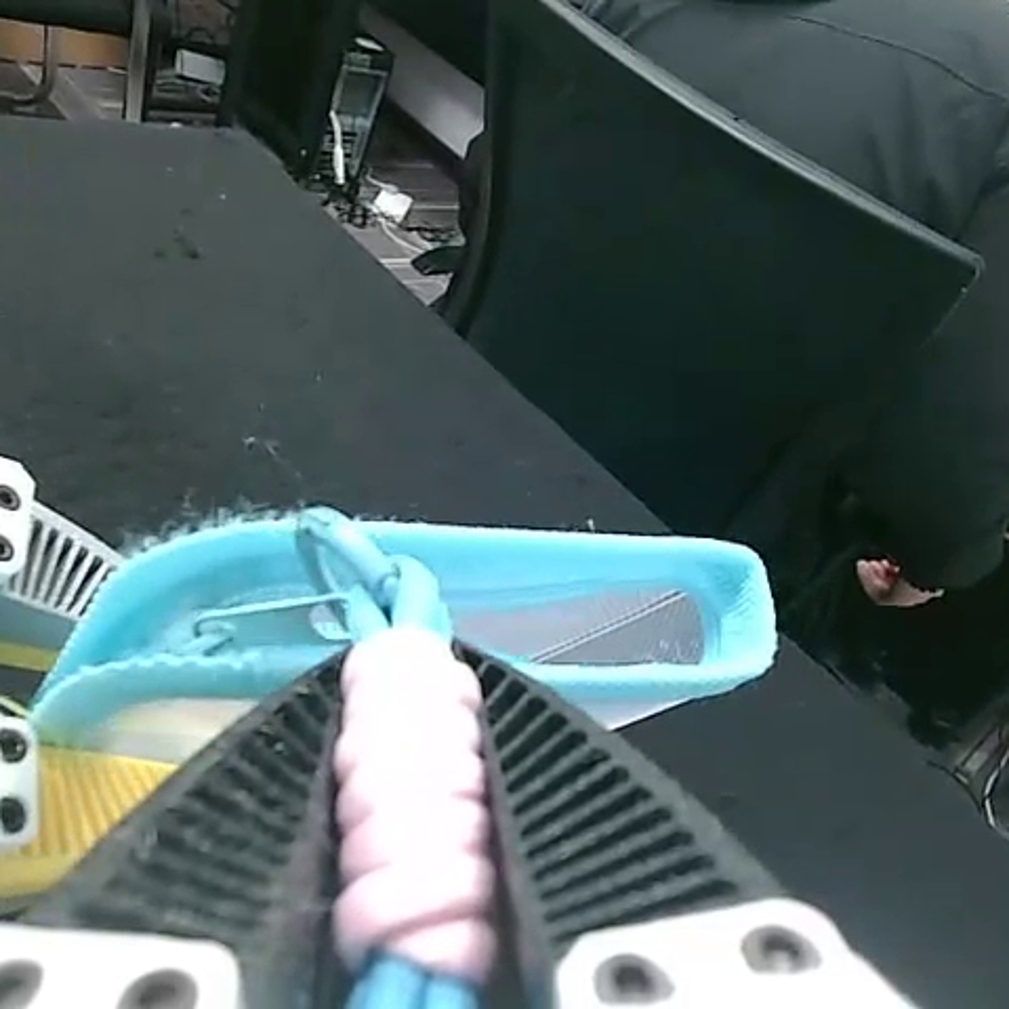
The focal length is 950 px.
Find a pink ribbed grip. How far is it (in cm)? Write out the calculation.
Pixel: (413, 814)
Edge pixels: (337, 805), (484, 805)
Apparent size = 484 − 337 = 147 px
Actual size ≈ 1.5 cm
Depth = focal length × actual size / apparent size = 950 × 1.5 / 147 = 9.7 cm
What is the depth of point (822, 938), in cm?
7.7
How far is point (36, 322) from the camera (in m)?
0.463
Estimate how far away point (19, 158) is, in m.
0.561
